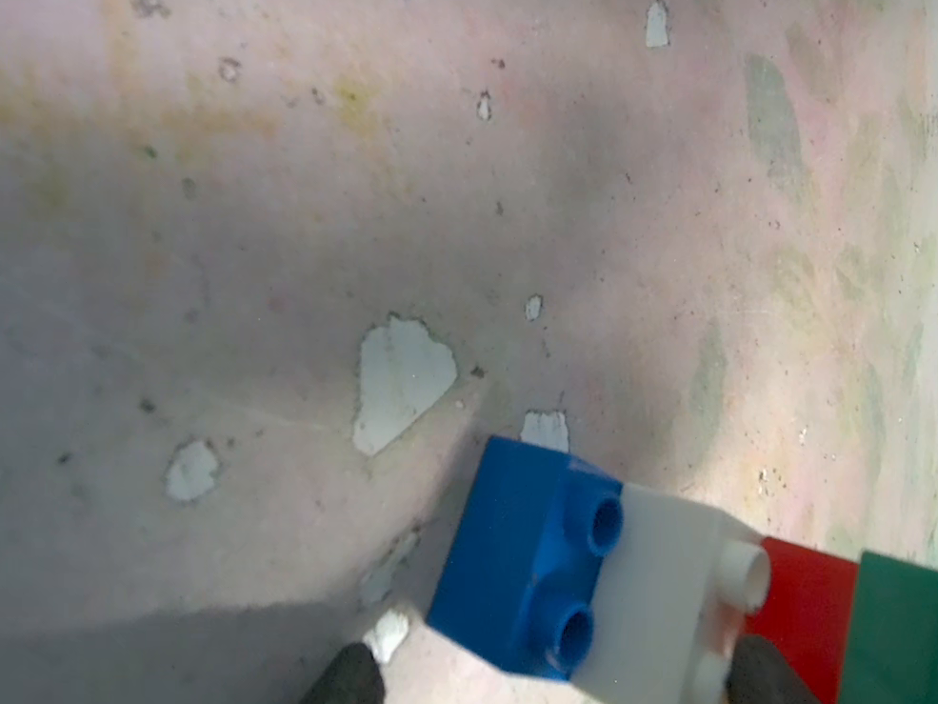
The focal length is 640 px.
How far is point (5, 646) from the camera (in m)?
0.07
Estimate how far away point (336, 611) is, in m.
0.09
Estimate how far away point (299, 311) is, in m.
0.09
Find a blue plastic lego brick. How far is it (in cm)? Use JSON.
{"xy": [543, 512], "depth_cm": 10.0}
